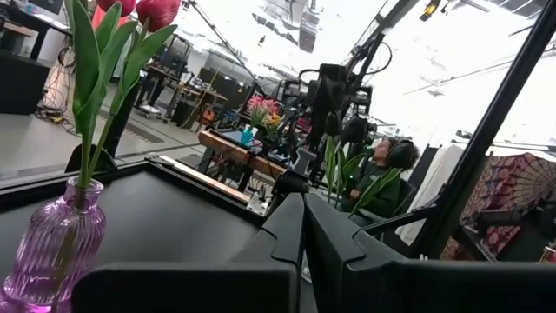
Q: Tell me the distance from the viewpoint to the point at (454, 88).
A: 429.4 cm
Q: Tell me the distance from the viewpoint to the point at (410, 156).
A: 43.4 cm
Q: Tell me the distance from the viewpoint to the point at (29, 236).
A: 23.7 cm
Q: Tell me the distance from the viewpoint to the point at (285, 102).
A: 60.4 cm
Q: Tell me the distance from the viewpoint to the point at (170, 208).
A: 57.6 cm
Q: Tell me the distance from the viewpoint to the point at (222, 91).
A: 558.9 cm
